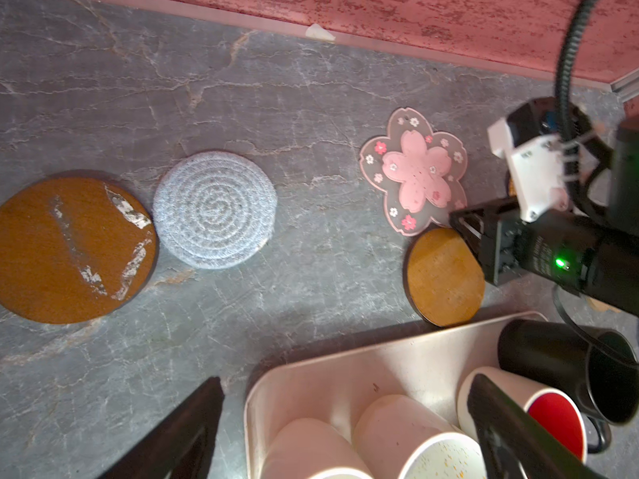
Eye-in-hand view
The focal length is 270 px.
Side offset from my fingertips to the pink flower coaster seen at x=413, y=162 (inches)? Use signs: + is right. +3.4
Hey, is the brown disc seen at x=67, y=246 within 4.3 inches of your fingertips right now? No
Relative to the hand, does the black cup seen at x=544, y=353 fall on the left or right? right
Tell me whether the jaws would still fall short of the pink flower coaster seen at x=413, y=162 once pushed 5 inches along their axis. Yes
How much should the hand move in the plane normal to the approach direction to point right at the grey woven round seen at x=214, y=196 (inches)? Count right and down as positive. (-4.9, -0.2)
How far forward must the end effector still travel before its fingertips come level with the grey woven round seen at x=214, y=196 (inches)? 7.2
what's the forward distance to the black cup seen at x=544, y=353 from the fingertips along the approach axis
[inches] 5.5
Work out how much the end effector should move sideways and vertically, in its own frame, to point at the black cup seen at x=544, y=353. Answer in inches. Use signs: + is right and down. (+8.3, +5.6)
